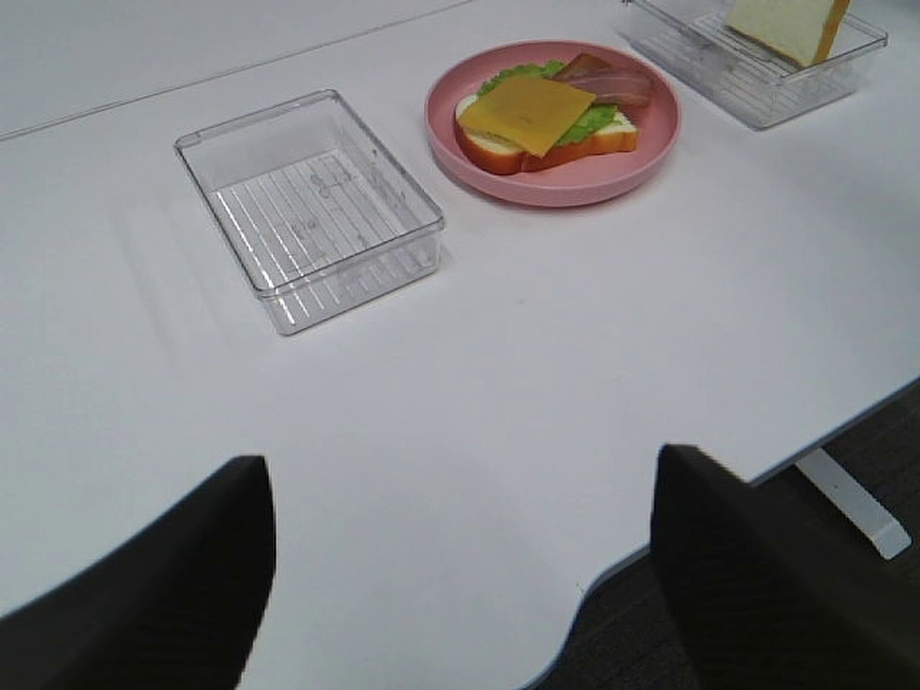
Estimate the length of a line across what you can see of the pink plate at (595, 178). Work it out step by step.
True size: about 20.5 cm
Edge pixels: (427, 123), (679, 123)
Size in the image = 679 - 427 = 252 px
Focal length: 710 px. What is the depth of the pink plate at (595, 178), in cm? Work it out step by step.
Depth = focal length * true size / size in the image = 710 * 20.5 / 252 = 57.8 cm
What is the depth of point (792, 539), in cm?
8.6
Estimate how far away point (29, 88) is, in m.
0.68
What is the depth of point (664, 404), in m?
0.43
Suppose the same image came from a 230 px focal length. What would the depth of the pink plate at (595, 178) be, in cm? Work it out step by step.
Depth = focal length * true size / size in the image = 230 * 20.5 / 252 = 18.7 cm
